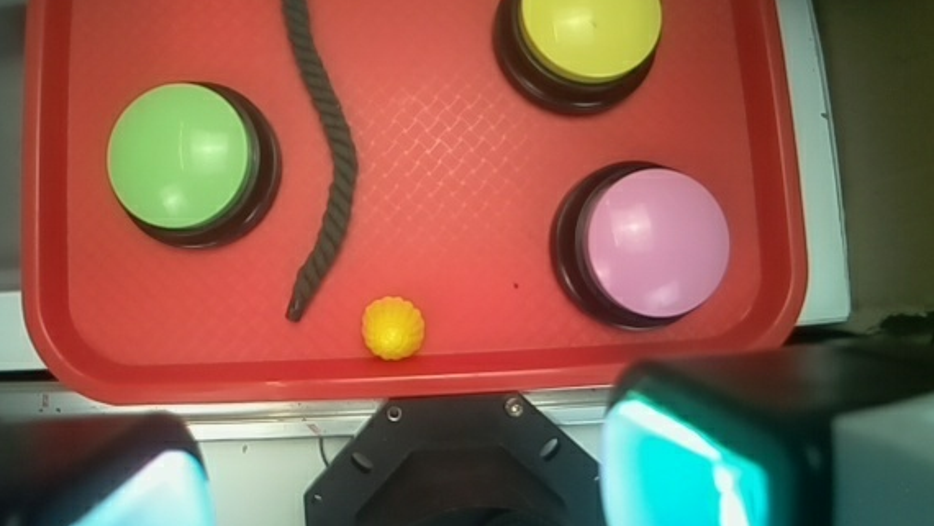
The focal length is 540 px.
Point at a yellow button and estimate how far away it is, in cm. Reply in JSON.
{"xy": [590, 10], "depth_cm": 26.3}
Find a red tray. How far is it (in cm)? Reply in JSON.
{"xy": [456, 294], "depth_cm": 28.7}
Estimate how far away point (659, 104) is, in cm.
29.5
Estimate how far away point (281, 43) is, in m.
0.295
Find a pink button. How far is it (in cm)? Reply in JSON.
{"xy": [656, 241], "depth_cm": 25.1}
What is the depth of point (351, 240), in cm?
28.7
